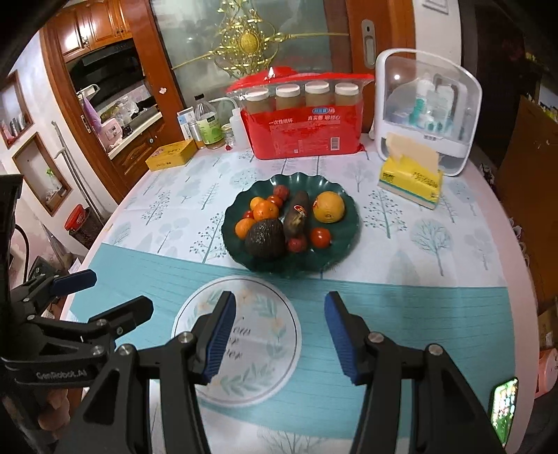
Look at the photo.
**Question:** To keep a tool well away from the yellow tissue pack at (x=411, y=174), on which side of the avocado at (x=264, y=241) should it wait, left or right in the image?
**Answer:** left

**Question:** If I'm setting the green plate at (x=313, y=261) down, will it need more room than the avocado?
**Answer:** yes

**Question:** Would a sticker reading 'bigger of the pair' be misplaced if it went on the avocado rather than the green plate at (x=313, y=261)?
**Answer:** yes

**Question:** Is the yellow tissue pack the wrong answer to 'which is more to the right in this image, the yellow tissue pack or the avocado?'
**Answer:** no

